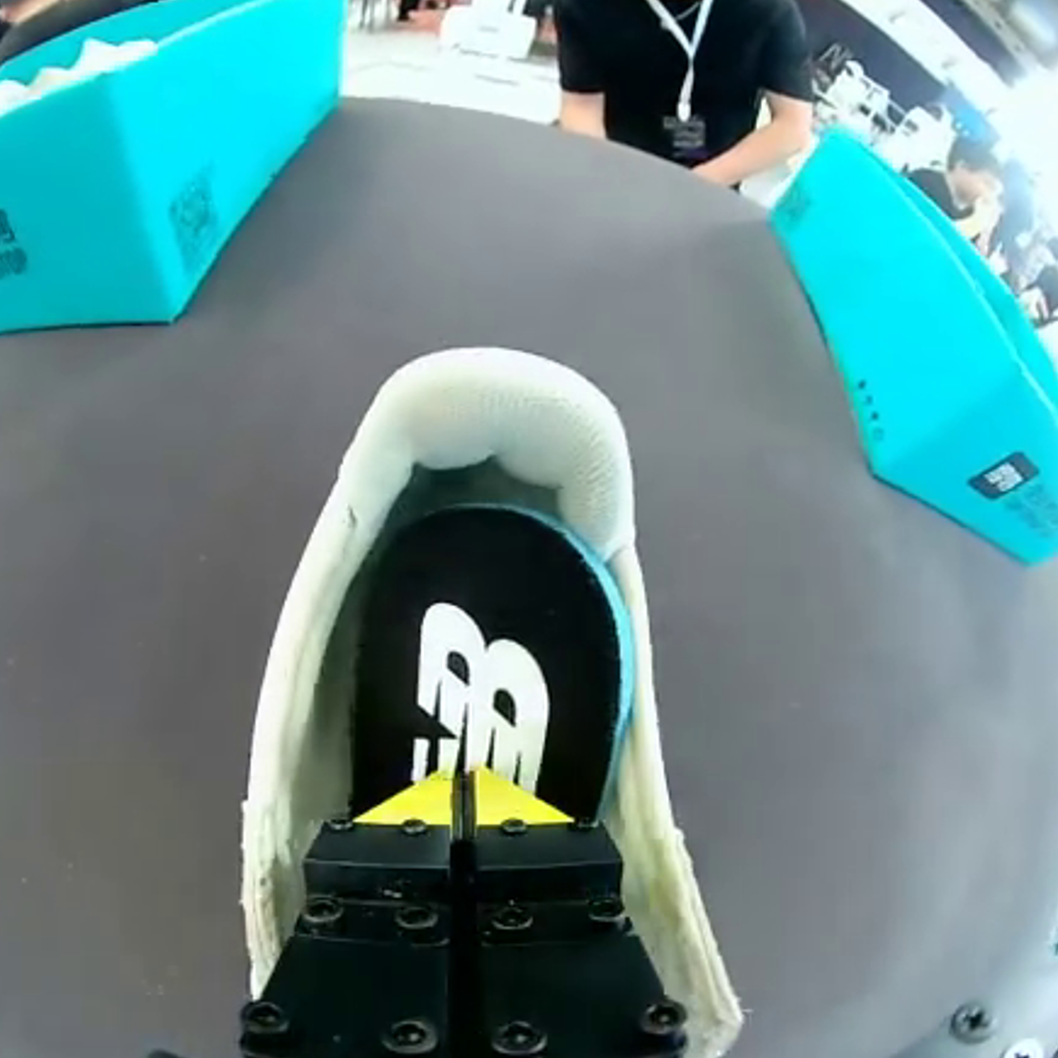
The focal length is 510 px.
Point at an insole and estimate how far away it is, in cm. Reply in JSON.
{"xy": [492, 650], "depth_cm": 9.6}
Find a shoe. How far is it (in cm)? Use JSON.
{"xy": [465, 604], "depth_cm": 9.5}
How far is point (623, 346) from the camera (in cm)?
23.7
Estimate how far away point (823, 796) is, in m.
0.186
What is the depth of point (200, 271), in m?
0.201
